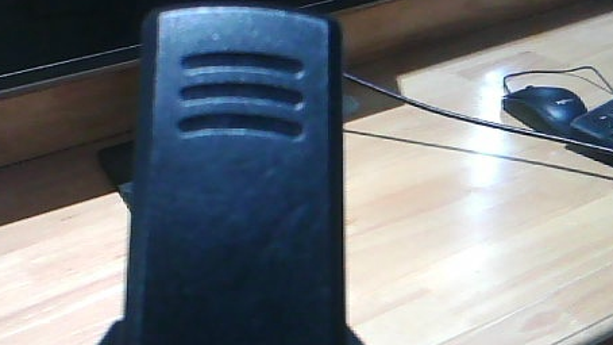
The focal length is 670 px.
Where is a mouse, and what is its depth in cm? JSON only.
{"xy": [544, 104], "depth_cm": 75.4}
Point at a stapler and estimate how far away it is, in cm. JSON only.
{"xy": [234, 199], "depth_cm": 9.8}
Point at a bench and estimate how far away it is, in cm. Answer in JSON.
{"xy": [488, 240], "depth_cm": 59.7}
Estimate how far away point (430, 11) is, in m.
0.988
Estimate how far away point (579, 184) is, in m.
0.660
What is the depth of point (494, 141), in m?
0.748
